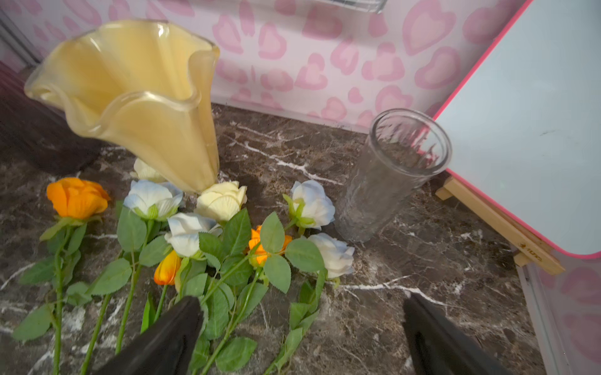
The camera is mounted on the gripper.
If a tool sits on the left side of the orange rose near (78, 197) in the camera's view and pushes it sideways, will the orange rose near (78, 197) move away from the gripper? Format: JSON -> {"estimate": "no"}
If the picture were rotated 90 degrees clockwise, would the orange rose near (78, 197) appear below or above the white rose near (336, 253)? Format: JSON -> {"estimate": "above"}
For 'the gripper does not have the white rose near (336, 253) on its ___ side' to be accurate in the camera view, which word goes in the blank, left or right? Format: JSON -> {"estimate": "left"}
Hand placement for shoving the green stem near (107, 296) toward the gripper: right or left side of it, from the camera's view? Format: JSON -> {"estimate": "left"}
